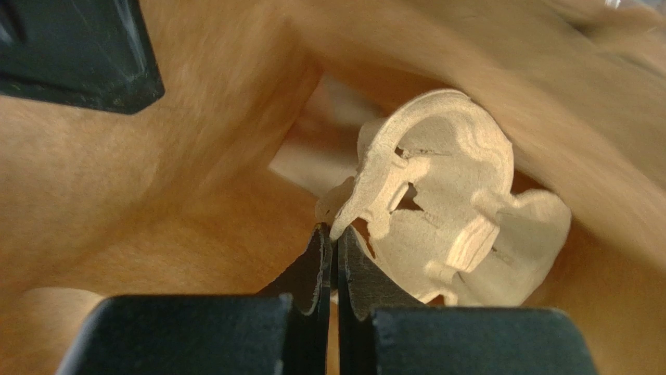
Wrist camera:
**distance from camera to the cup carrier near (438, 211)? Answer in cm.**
16.9 centimeters

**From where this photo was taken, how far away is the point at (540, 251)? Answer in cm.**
17.1 centimeters

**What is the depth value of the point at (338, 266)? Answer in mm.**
99 millimeters

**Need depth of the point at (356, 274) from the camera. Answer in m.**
0.090 meters

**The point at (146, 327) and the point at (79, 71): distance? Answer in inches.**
2.7 inches

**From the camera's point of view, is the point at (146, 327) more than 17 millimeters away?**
yep

